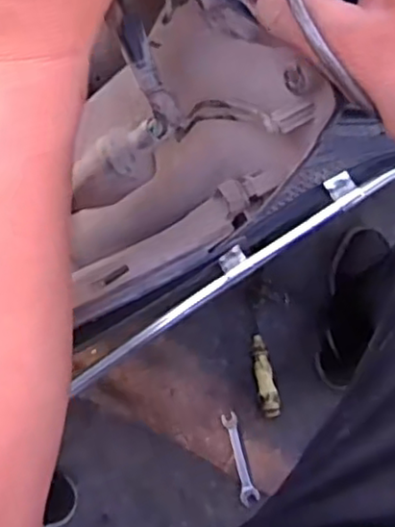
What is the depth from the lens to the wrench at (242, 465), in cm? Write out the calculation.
Edges: (225, 414), (253, 506)
Physical size across the line of sight ~ 15.0 cm
Size in the image = sqrt((253 - 225)**2 + (506 - 414)**2) = 96 px
Focal length ~ 660 px
Depth = focal length * physical size / size in the image = 660 * 15.0 / 96 = 103.1 cm
